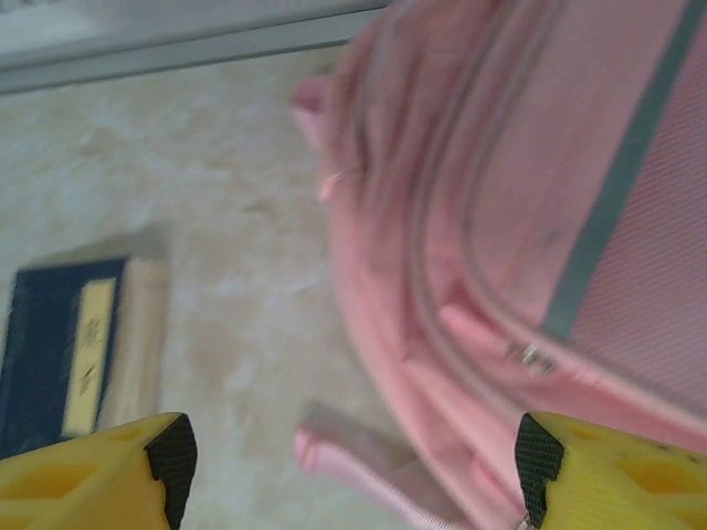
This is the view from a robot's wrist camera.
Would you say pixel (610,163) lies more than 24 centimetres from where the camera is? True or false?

False

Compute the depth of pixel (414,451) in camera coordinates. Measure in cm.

About 23.2 centimetres

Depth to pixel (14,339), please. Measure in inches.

About 12.1 inches

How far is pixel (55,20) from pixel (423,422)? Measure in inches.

About 16.0 inches

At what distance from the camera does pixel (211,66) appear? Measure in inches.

About 12.5 inches

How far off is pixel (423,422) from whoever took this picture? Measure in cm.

About 20.0 centimetres

